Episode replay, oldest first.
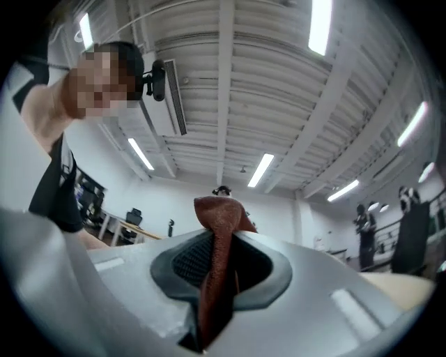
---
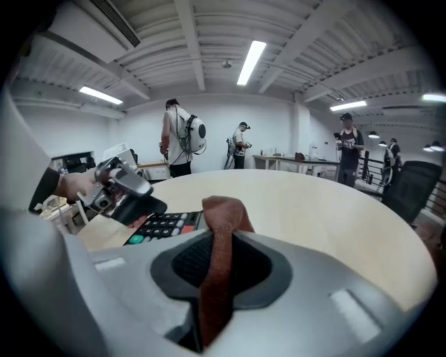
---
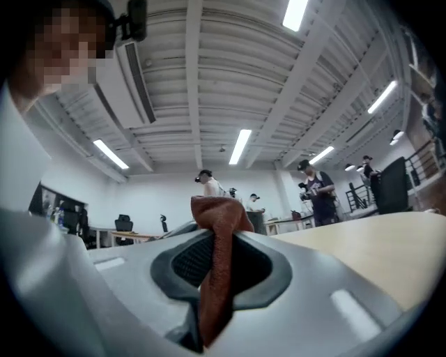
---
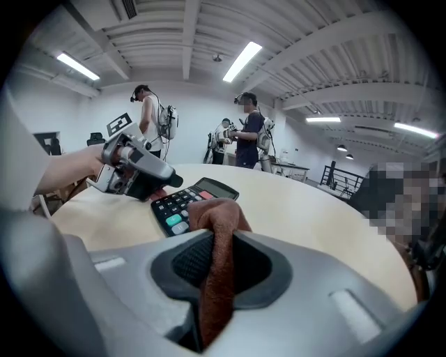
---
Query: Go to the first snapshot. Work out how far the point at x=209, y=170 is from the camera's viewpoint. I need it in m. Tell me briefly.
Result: Approximately 3.66 m.
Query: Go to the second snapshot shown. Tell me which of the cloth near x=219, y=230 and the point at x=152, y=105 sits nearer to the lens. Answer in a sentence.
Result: The cloth near x=219, y=230 is nearer.
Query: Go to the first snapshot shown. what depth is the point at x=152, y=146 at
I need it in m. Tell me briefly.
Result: Depth: 2.99 m.
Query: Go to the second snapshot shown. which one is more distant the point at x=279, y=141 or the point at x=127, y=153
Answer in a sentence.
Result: It would be the point at x=279, y=141.
